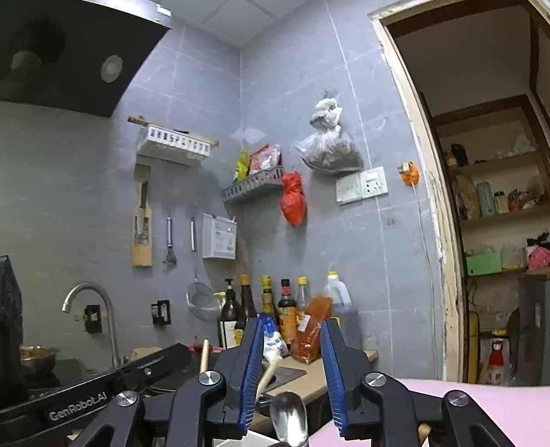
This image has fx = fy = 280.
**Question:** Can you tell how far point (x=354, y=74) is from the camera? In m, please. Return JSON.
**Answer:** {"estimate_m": 0.882}

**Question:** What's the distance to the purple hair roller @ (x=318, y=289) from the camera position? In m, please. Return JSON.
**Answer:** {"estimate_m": null}

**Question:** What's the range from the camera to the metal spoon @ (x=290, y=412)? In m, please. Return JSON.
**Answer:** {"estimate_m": 0.133}

